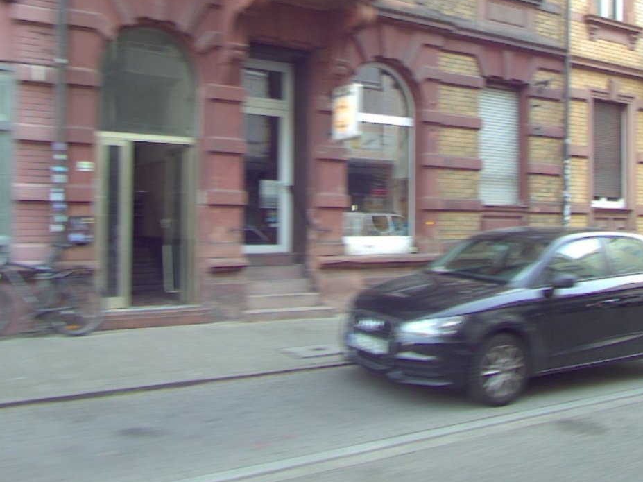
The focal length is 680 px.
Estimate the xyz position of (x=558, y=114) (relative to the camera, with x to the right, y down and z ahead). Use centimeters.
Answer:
(454, -236, 1330)

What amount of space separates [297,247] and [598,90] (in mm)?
7455

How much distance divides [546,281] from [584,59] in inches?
352

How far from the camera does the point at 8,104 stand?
25.9 feet

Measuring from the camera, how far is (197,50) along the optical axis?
29.6ft

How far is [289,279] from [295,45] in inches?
133

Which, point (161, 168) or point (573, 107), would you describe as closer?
point (161, 168)

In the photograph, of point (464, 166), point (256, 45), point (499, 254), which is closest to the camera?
point (499, 254)

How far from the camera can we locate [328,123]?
33.4 ft

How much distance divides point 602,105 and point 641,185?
1895mm

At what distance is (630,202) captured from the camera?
1455cm

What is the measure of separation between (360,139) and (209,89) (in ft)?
11.1

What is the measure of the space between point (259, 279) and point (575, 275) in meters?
4.71

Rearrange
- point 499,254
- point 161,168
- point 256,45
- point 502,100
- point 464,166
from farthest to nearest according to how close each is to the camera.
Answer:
point 502,100
point 464,166
point 161,168
point 256,45
point 499,254

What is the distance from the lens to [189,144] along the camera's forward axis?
932 centimetres

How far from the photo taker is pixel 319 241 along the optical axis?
1023 centimetres

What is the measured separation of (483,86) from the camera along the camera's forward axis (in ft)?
41.2

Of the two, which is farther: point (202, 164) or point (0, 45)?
point (202, 164)

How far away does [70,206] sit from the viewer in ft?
26.9

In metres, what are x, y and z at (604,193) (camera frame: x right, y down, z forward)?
(6.05, -0.98, 14.93)

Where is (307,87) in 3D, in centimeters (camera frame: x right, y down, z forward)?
(-21, -222, 1016)

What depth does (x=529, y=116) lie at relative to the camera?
42.1 ft

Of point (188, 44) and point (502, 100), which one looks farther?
point (502, 100)
